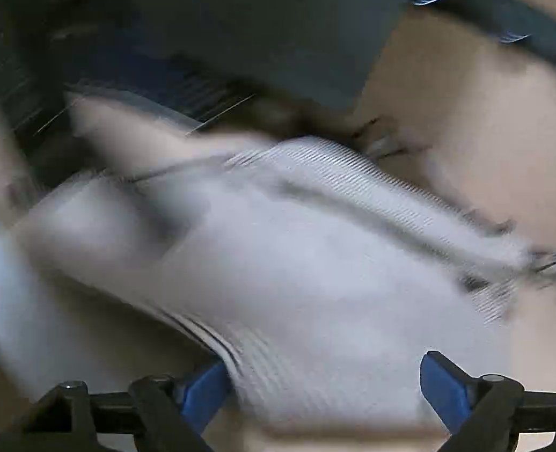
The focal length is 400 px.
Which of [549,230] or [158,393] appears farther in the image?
[549,230]

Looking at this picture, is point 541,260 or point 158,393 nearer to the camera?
point 158,393

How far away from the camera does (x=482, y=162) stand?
1.904 ft

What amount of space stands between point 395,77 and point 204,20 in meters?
0.327

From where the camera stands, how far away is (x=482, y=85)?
1.826 feet

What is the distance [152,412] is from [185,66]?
0.598 meters

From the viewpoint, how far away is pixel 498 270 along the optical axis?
0.328 metres

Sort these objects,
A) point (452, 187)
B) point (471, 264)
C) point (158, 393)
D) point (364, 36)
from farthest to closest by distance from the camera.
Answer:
1. point (452, 187)
2. point (364, 36)
3. point (471, 264)
4. point (158, 393)

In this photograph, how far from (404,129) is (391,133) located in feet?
0.078

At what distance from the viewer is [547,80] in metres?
0.493

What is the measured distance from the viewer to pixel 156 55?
593mm

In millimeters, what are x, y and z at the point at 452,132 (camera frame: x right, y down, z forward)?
(279, -158, 601)

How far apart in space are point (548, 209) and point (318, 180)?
1.335 feet

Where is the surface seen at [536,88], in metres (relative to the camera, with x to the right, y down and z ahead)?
(0.393, -0.228, 0.507)

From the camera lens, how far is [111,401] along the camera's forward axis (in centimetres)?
8.2

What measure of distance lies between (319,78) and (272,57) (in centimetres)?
7.3

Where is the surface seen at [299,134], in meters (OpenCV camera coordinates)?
(0.034, -0.150, 0.647)

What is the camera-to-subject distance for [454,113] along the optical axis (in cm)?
59.2

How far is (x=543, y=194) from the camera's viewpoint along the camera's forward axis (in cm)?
52.5

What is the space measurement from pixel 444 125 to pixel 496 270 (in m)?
0.354

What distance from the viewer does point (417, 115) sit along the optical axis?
0.627 m

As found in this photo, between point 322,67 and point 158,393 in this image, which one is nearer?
point 158,393

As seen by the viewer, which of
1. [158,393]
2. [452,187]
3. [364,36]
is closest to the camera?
[158,393]
